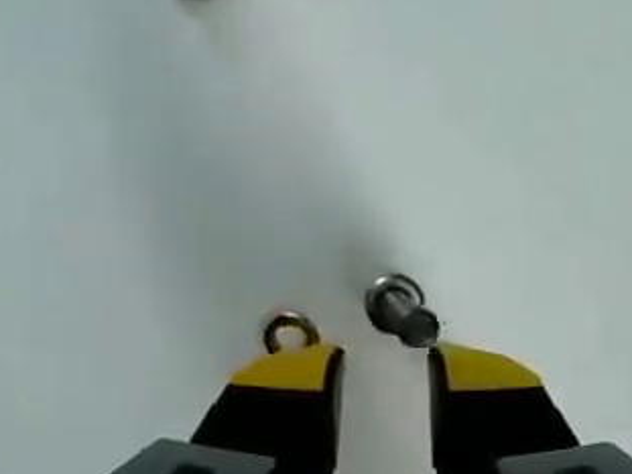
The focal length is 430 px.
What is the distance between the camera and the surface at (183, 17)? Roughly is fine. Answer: 16 centimeters.
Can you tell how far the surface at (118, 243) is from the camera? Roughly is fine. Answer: 15 centimeters.
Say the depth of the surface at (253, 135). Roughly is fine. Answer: 15 centimeters.
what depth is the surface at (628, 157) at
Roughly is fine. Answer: 14 centimeters.
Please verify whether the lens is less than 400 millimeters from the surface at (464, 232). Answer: Yes.
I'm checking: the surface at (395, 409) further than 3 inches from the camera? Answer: Yes.
